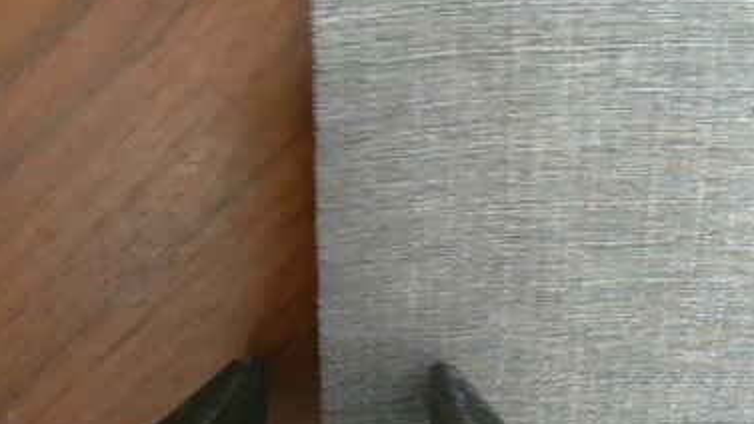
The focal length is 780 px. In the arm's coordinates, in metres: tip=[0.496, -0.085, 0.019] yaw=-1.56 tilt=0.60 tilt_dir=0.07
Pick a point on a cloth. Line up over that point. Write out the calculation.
Cloth: pixel (667, 29)
Spot straight below the gripper: (346, 375)
Gap right in the picture ≈ 0.055 m
Gap up in the picture ≈ 0.065 m
Picture right, in the arm's axes = (cos(yaw), sin(yaw)) = (cos(-1.56), sin(-1.56)) = (0.011, -1.000)
Picture up, in the arm's axes = (-sin(yaw), cos(yaw)) = (1.000, 0.011)
Move = gap right × picture right + gap up × picture up = 0.055 × (0.011, -1.000) + 0.065 × (1.000, 0.011) = (0.066, -0.054) m
Goal = tip + move = (0.496, -0.085) + (0.066, -0.054) = (0.562, -0.139) m
Length of the move = √(0.066² + (-0.054)²) = 0.085 m
Lined up before the move (within 0.02 m)? 0.085 ≥ 0.02, so no
